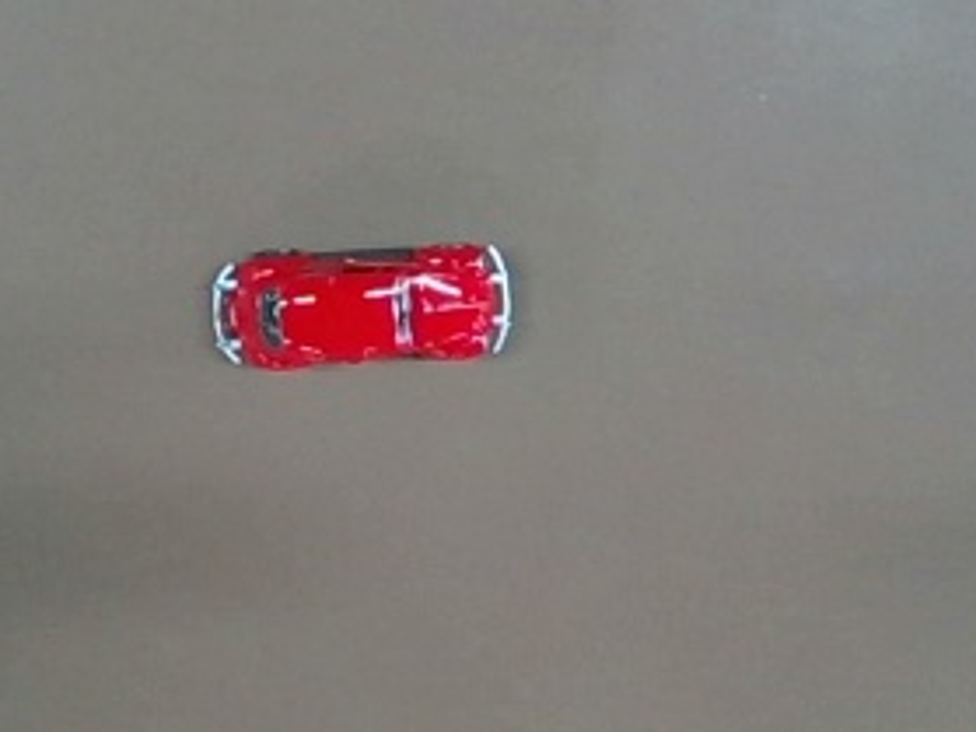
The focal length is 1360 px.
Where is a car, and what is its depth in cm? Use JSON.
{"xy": [376, 302], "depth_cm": 52.6}
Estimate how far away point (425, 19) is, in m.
0.54
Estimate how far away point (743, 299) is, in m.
0.56
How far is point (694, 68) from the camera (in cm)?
55.0
